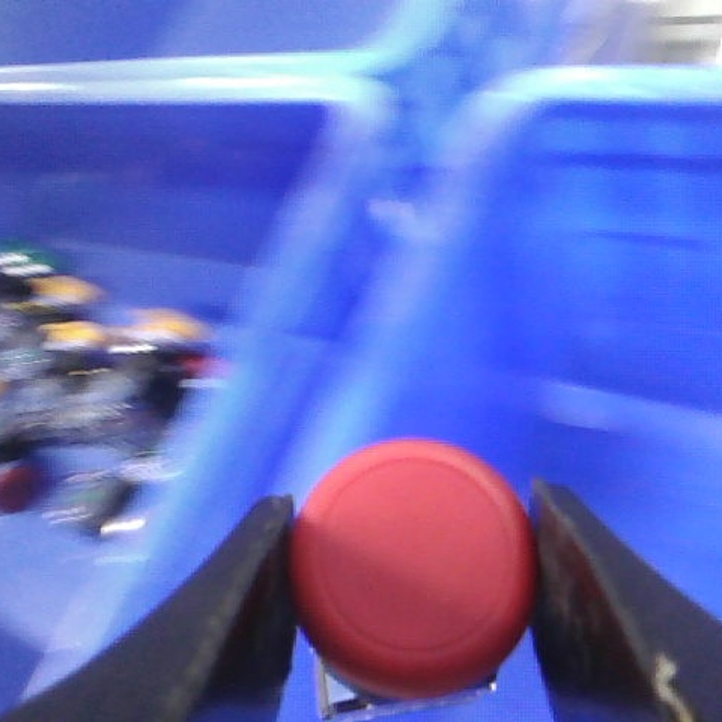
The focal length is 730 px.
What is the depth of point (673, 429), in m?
0.338
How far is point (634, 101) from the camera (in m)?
0.239
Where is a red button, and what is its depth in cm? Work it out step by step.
Position in the image: (414, 564)
Opposite edges: (294, 580), (535, 556)
Apparent size = √((535 - 294)² + (580 - 556)²) = 242 px
Actual size ≈ 3.4 cm
Distance = focal length · actual size / apparent size = 730 · 3.4 / 242 = 10.3 cm
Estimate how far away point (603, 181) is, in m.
0.279
